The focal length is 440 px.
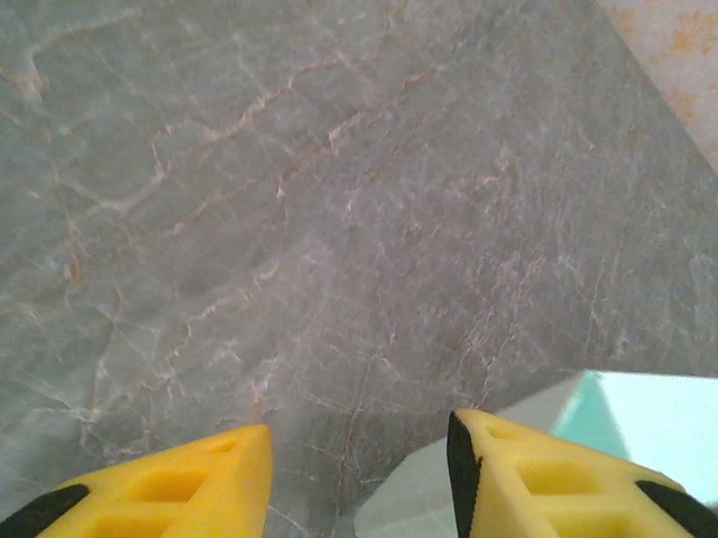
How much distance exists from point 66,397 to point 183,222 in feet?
0.261

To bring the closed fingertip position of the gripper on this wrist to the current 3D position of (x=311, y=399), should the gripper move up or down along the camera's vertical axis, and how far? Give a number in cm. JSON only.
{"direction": "down", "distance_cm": 2.1}

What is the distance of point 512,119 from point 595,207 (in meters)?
0.100

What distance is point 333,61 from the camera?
0.268 meters

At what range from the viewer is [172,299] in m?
0.176

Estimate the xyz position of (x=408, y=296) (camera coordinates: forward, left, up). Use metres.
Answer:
(0.234, -0.029, -0.014)

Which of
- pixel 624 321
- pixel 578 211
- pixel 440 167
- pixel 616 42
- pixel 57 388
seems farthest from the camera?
pixel 616 42

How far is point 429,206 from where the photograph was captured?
264 mm

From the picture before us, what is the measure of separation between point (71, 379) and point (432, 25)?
329 millimetres

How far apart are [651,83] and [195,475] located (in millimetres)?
634

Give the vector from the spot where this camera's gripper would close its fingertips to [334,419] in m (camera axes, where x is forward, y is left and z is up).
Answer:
(0.098, 0.009, -0.030)

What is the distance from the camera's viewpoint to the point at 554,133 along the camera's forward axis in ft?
1.200

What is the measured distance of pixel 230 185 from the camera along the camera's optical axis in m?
0.206

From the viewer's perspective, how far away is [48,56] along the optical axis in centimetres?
18.5

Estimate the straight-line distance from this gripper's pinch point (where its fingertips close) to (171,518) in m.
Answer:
0.044

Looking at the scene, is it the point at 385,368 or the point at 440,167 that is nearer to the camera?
the point at 385,368

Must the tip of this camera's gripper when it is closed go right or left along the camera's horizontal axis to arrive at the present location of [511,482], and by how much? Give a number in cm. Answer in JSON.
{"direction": "right", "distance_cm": 2.1}

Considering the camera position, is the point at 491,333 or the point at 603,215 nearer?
the point at 491,333

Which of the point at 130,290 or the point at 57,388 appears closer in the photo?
the point at 57,388

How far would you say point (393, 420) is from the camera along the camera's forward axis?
205 millimetres

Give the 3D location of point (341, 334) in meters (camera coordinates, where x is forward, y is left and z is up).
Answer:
(0.207, 0.006, -0.030)

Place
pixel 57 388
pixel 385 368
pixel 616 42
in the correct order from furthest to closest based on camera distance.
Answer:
1. pixel 616 42
2. pixel 385 368
3. pixel 57 388

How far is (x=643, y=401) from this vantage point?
0.445 ft

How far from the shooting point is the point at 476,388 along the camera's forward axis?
23.5 cm

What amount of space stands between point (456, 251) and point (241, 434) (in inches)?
7.95

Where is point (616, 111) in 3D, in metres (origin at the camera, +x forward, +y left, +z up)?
(0.441, -0.265, 0.160)

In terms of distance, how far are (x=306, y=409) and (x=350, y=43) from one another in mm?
226
